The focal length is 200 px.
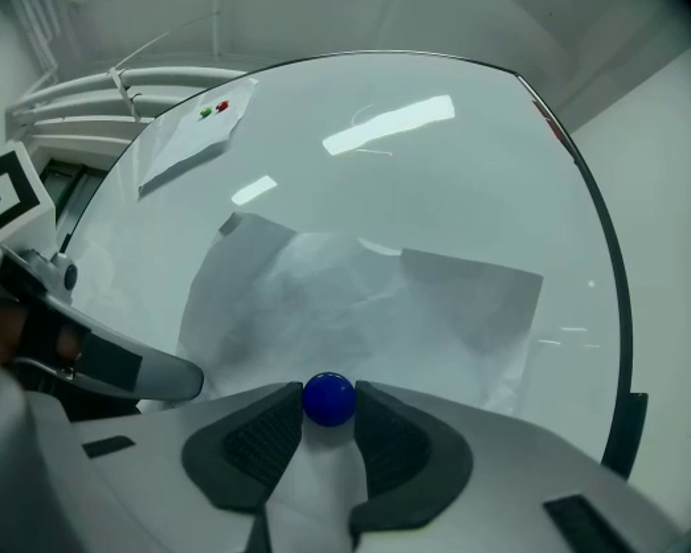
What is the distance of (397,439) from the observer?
0.206 feet

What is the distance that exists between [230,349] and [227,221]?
0.112 meters

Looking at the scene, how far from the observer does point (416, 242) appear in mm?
127

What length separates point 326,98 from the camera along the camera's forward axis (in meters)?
0.222

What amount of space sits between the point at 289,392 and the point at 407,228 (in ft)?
0.402

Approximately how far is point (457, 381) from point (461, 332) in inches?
1.05

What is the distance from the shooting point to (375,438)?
0.078 m

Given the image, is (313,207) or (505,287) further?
(313,207)

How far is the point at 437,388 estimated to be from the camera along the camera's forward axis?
93 millimetres

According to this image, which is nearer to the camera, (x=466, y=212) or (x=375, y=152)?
(x=466, y=212)

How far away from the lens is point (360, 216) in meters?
0.140

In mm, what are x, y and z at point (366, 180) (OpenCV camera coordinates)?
(17, -77, 153)

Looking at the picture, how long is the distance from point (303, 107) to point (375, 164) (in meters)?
0.165

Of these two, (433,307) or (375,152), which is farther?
(375,152)

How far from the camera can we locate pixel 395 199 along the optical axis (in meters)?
0.142

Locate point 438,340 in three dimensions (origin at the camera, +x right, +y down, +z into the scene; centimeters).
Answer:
(5.1, 3.5, 10.2)

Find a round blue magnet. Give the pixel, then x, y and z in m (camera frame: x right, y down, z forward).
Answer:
(328, 398), at (-0.009, 0.068, 0.100)

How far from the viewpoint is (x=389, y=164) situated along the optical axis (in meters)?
0.156
